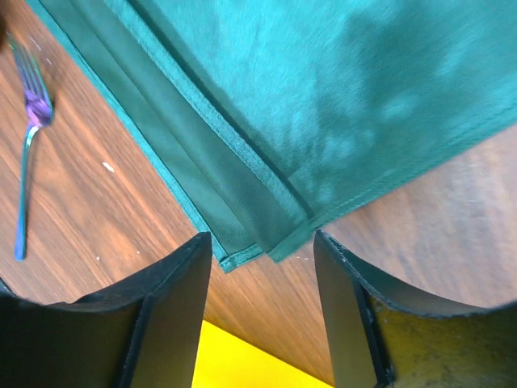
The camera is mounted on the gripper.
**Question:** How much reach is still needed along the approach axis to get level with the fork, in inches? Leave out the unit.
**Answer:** 4.0

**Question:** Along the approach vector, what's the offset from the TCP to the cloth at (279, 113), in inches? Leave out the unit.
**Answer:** 2.2

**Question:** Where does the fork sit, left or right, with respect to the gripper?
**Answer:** left

